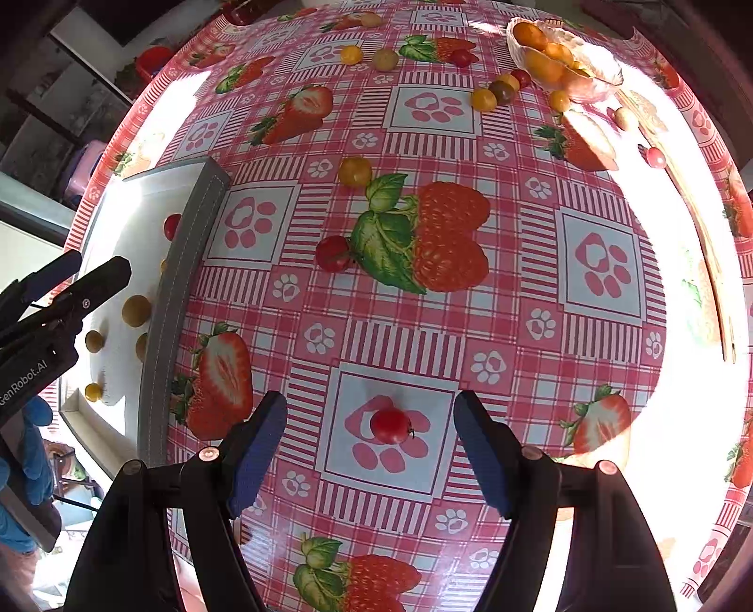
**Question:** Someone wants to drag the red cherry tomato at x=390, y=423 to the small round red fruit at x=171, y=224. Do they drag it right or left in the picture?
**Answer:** left

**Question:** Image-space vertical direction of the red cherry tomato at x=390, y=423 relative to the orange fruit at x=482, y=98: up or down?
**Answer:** down

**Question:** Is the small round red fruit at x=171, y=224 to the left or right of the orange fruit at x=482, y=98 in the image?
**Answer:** left

